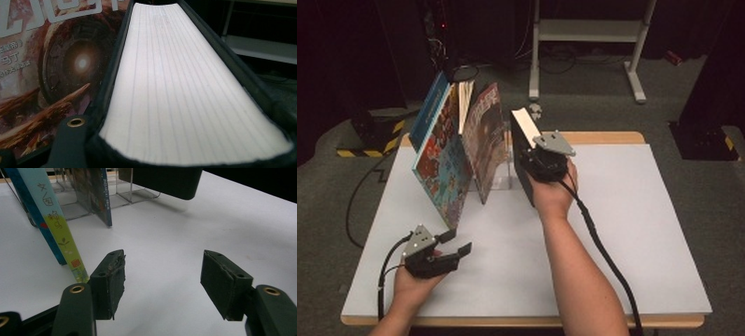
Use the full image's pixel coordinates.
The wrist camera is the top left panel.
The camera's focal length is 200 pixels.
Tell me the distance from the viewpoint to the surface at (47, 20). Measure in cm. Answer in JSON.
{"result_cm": 17.3}
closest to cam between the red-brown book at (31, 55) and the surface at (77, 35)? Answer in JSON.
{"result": "red-brown book at (31, 55)"}
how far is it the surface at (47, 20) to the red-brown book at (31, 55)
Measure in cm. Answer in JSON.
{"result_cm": 3.3}
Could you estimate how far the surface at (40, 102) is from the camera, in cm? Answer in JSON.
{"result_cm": 18.6}
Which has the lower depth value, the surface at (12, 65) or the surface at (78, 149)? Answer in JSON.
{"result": "surface at (78, 149)"}
